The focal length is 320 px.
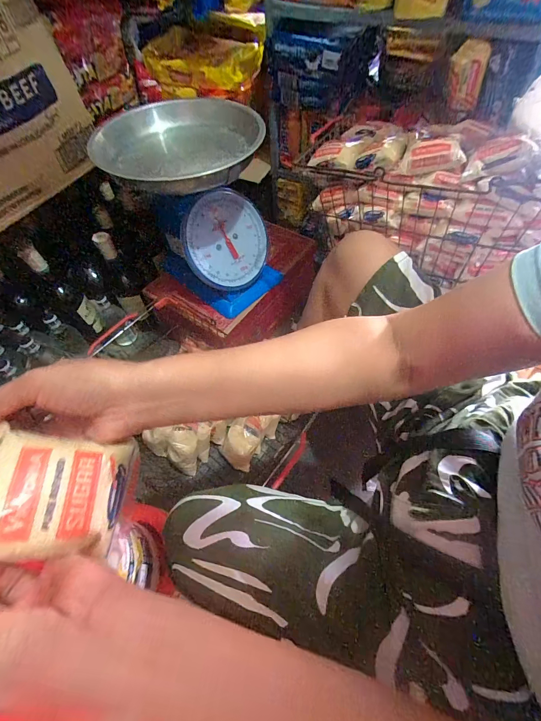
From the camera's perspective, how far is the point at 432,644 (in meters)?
0.278

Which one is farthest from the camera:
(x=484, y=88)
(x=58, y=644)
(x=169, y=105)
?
(x=169, y=105)

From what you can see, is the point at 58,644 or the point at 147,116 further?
the point at 147,116

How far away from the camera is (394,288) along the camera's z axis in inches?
17.29

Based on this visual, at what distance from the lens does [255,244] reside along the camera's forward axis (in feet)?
2.565

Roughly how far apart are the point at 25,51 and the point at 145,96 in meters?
0.312

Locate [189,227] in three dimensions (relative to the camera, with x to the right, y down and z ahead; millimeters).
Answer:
(-172, -284, 682)

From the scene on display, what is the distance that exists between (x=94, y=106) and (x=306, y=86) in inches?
18.05

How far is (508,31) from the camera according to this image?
1.630 feet

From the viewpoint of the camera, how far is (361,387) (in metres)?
0.261

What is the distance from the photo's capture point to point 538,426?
19.5 cm

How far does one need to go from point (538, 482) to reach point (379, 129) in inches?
25.20

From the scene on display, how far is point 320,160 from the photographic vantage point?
0.543m

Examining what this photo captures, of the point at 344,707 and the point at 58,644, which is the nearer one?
the point at 58,644

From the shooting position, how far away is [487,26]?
492mm

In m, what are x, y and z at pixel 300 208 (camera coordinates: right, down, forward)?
(0.087, -0.434, 0.911)

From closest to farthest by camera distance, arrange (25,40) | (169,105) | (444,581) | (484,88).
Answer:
(444,581) < (25,40) < (484,88) < (169,105)

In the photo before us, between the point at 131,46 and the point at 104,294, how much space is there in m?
0.553

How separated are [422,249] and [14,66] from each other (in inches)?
27.41

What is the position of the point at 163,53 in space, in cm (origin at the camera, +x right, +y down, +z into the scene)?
(-23.6, -67.8, 70.5)

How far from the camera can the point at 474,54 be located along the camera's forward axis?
0.532m

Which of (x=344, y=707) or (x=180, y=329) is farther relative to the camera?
(x=180, y=329)

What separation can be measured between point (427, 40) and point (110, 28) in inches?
25.15
